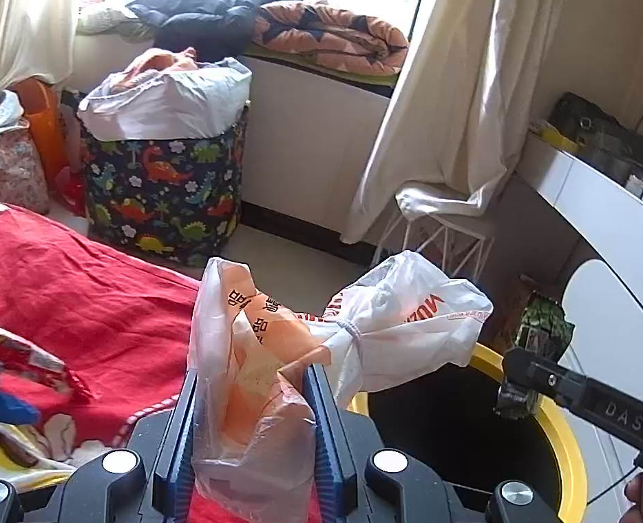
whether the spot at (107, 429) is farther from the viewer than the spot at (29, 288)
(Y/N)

N.

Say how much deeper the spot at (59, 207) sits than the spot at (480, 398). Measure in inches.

The spot at (59, 207) is 36.3 in farther back.

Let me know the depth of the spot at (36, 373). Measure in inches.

8.7 in, roughly.

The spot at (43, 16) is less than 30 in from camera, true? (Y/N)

N.

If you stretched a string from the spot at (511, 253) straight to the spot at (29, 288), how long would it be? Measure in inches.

59.4 in

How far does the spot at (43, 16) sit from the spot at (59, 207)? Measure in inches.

They're about 31.7 in apart.

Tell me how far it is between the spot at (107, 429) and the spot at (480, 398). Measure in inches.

Around 15.7 in.

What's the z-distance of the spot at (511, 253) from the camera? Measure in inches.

The camera is 57.8 in from the spot at (511, 253).

